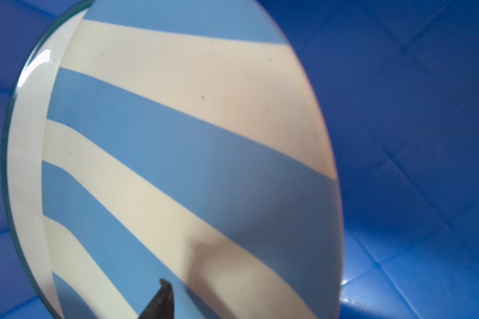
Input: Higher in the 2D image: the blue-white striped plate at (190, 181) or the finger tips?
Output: the blue-white striped plate at (190, 181)
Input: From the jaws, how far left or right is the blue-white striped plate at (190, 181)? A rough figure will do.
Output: 16 millimeters left
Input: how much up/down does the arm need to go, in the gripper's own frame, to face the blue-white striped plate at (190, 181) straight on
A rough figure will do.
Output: 38 millimeters up
